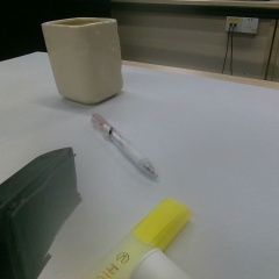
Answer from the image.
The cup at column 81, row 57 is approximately 3.8 inches in width.
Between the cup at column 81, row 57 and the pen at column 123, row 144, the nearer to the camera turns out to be the pen.
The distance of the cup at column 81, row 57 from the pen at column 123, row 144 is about 5.7 inches.
